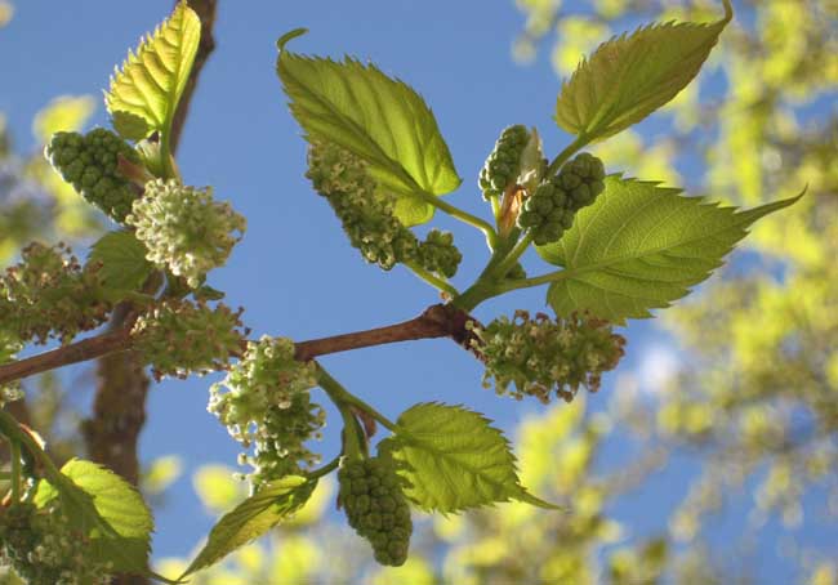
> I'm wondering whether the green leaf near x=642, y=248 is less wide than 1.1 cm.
no
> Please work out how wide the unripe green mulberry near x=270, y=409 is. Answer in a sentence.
From the image, the width of the unripe green mulberry near x=270, y=409 is estimated at 1.8 cm.
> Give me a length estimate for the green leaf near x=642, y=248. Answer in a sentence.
The length of the green leaf near x=642, y=248 is about 4.7 cm.
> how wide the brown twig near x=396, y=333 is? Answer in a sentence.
The estimated width of the brown twig near x=396, y=333 is 0.3 cm.
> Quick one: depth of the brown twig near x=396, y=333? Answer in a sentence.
The camera sees the brown twig near x=396, y=333 at a depth of 25.3 cm.
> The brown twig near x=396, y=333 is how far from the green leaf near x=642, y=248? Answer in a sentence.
A straight line from the green leaf near x=642, y=248 to the brown twig near x=396, y=333 would be 4.5 cm long.
